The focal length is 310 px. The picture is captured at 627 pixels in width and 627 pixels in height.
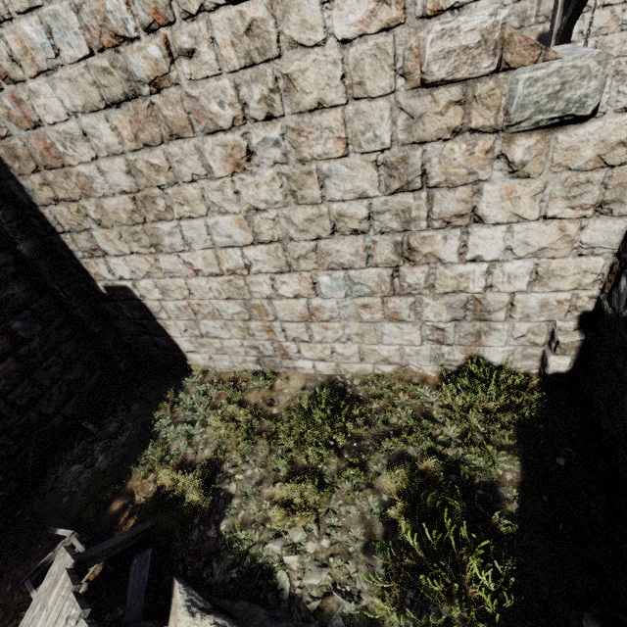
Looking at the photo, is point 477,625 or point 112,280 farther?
point 112,280

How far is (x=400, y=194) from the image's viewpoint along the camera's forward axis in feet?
11.7

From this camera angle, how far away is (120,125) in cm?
386

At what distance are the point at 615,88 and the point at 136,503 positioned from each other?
24.6 ft

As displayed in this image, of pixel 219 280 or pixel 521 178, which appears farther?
pixel 219 280

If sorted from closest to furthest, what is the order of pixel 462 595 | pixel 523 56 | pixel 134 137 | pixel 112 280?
1. pixel 523 56
2. pixel 462 595
3. pixel 134 137
4. pixel 112 280

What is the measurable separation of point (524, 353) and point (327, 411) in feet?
9.80

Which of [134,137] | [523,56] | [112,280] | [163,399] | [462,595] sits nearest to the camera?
[523,56]

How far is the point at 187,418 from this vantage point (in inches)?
235

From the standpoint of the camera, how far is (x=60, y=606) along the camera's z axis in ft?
10.2

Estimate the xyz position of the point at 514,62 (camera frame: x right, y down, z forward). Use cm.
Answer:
(171, -214, 267)

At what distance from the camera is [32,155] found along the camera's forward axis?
448 cm

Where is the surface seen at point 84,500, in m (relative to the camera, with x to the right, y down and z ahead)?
(-3.68, 3.00, 5.04)

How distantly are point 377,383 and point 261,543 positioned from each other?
2.80 meters

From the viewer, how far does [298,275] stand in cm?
460

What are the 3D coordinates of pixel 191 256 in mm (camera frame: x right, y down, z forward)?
(-1898, -892, 4879)

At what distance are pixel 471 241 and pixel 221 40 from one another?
3367mm

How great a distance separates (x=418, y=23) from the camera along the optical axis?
2660 mm

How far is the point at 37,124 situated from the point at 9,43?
0.83m

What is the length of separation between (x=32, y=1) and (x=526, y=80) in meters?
4.94

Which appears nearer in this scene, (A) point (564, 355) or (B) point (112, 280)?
(A) point (564, 355)

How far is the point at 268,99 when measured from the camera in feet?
10.8

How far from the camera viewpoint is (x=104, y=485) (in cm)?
521
